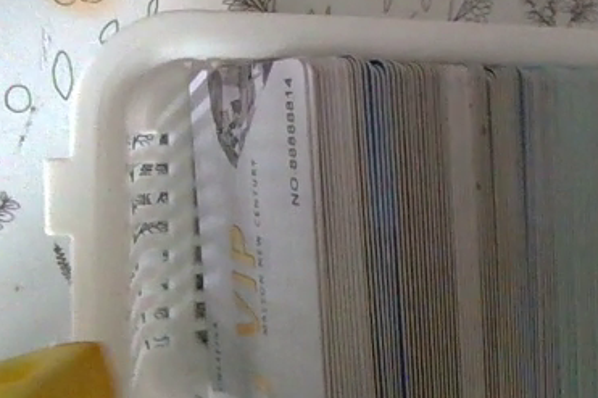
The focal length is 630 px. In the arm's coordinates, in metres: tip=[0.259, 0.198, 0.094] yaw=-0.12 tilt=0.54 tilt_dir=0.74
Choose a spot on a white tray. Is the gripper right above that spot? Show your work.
White tray: pixel (110, 145)
Going straight down, the gripper lands at: (344, 316)
Offset right in the image ~ -0.040 m
Offset up in the image ~ 0.032 m
Image right, in the arm's axes = (cos(yaw), sin(yaw)) = (cos(-0.12), sin(-0.12)) = (0.993, -0.120)
Image up, in the arm's axes = (-sin(yaw), cos(yaw)) = (0.120, 0.993)
Move = offset right * image right + offset up * image up = -0.040 * (0.993, -0.120) + 0.032 * (0.120, 0.993) = (-0.036, 0.037) m
New position = tip + move = (0.259, 0.198) + (-0.036, 0.037) = (0.223, 0.235) m
Distance to move = sqrt((-0.036)**2 + 0.037**2) = 0.052 m
Lined up (within 0.02 m)? 0.052 >= 0.02, so no
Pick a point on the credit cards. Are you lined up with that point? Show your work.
Credit cards: pixel (513, 260)
Going straight down, the gripper lands at: (344, 316)
Offset right in the image ~ 0.035 m
Offset up in the image ~ 0.007 m
Image right, in the arm's axes = (cos(yaw), sin(yaw)) = (cos(-0.12), sin(-0.12)) = (0.993, -0.120)
Image up, in the arm's axes = (-sin(yaw), cos(yaw)) = (0.120, 0.993)
Move = offset right * image right + offset up * image up = 0.035 * (0.993, -0.120) + 0.007 * (0.120, 0.993) = (0.036, 0.003) m
New position = tip + move = (0.259, 0.198) + (0.036, 0.003) = (0.295, 0.201) m
Distance to move = sqrt(0.036**2 + 0.003**2) = 0.036 m
Lined up (within 0.02 m)? 0.036 >= 0.02, so no
